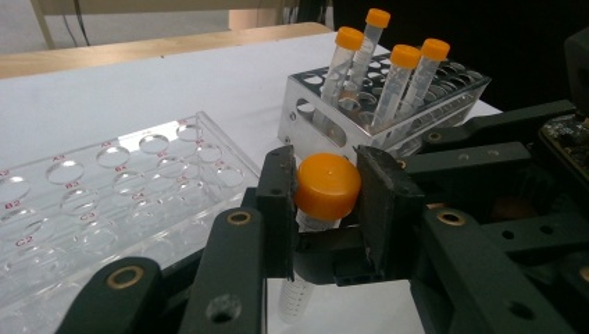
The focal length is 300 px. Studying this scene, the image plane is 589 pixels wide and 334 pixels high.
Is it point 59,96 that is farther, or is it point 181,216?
point 59,96

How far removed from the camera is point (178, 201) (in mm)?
159

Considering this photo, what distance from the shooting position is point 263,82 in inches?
16.03

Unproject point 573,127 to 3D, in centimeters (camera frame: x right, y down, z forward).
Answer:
(10.2, -1.4, 10.9)

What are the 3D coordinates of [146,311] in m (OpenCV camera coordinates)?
(-0.026, 0.025, 0.052)

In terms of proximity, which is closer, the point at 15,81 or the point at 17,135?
the point at 17,135

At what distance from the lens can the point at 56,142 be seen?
0.267m

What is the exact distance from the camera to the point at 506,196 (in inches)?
4.66

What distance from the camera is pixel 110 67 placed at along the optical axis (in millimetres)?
368

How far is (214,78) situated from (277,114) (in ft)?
0.343

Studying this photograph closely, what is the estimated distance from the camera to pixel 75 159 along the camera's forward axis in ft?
0.553

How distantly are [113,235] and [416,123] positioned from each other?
0.256m

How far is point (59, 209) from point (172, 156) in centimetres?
6.2

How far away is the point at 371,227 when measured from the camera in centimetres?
8.8

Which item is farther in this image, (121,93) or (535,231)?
(121,93)

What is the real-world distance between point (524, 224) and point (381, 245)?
0.041 metres

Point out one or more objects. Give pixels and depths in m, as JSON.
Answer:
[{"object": "round orange cap", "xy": [328, 185], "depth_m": 0.096}]

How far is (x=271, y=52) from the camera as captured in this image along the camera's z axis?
481mm
